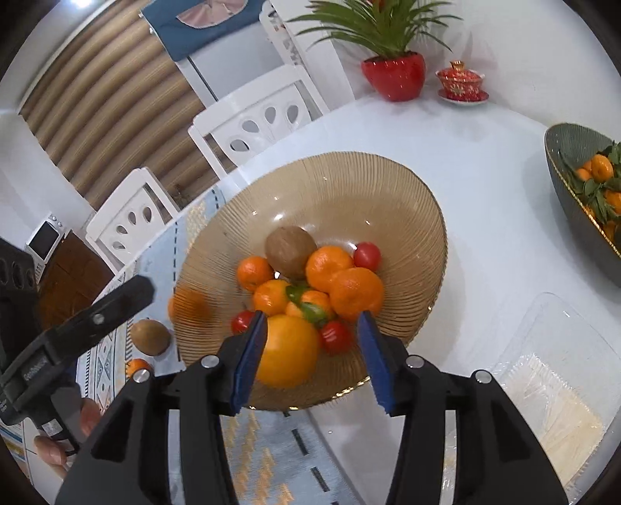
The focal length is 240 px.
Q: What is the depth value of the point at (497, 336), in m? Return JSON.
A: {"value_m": 0.149}
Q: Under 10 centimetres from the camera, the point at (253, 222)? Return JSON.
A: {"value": false}
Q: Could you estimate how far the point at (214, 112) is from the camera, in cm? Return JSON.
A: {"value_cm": 51.6}
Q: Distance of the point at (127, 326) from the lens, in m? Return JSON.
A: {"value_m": 0.372}
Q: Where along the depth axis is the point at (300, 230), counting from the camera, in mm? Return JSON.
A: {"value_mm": 248}
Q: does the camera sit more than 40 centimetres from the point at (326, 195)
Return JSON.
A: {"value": false}
